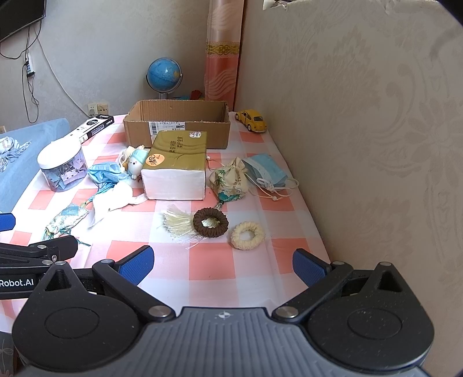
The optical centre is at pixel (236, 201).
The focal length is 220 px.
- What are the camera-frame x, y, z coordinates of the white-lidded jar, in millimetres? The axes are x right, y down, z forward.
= (-292, -70, 299)
